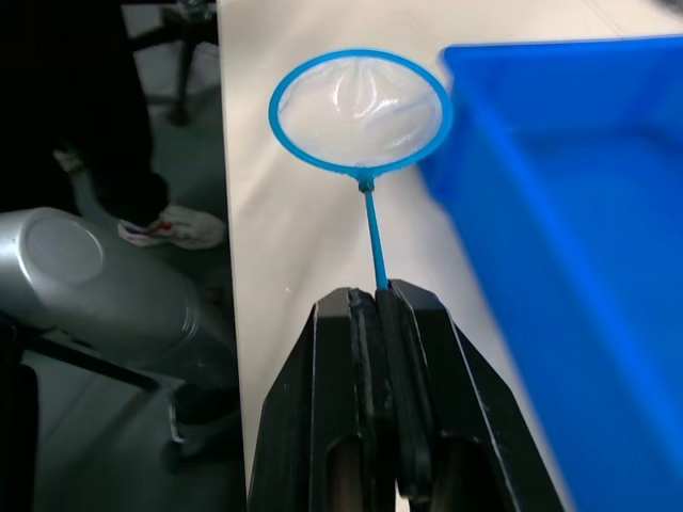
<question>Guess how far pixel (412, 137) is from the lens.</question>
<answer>0.168 metres</answer>
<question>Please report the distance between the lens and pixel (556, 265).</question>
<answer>0.156 metres</answer>
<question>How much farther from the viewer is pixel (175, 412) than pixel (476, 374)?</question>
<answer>0.685 metres</answer>
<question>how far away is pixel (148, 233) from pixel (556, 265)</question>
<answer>0.959 metres</answer>
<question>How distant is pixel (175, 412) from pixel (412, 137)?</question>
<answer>0.744 metres</answer>
